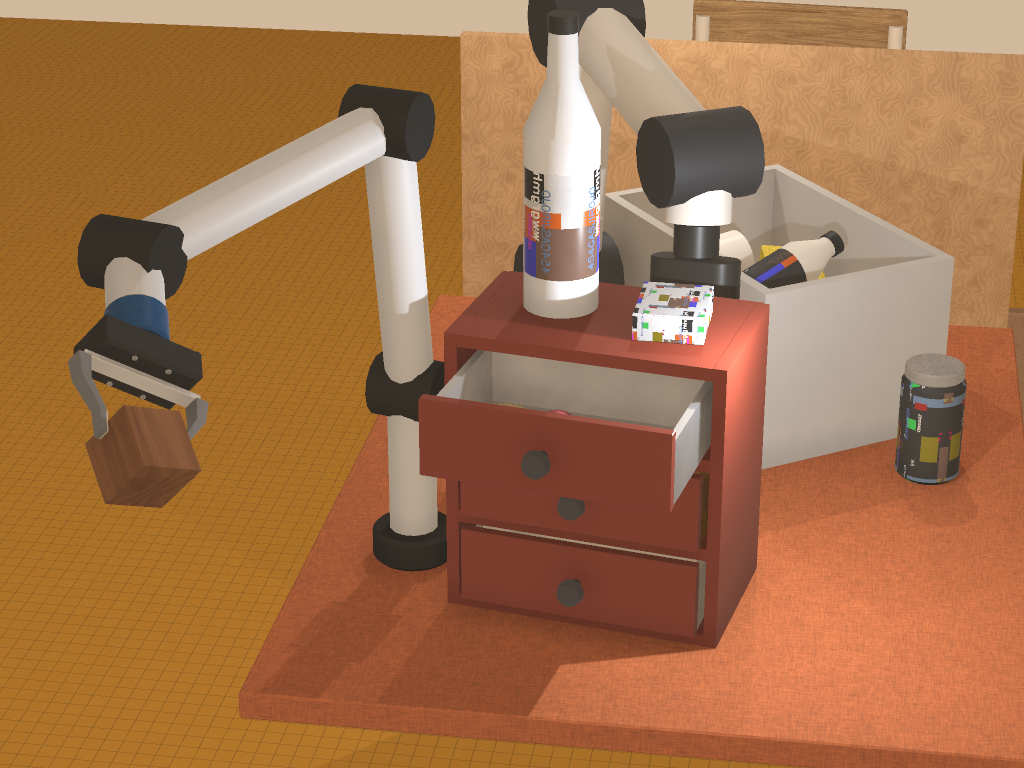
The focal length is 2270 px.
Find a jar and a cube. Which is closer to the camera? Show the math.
Jar: pixel (930, 419), depth ~ 256.6 cm
Cube: pixel (143, 457), depth ~ 184.1 cm
Depths: 184.1 < 256.6
Closer to the camera: cube
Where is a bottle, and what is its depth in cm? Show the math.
Pixel: (561, 185)
Edges: (562, 10), (562, 318)
Size in pixels = 318 - 10 = 308 px
True size ~ 30.7 cm
Depth = focal length * true size / size in pixels = 2270 * 30.7 / 308 = 226.3 cm
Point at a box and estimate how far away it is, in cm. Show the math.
Pixel: (672, 313)
Edges: (634, 310), (711, 315)
Size in pixels = sqrt((711 - 634)**2 + (315 - 310)**2) = 77 px
True size ~ 7.5 cm
Depth = focal length * true size / size in pixels = 2270 * 7.5 / 77 = 221.1 cm
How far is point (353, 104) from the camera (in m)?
2.198
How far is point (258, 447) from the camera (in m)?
4.599
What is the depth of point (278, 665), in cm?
224.6
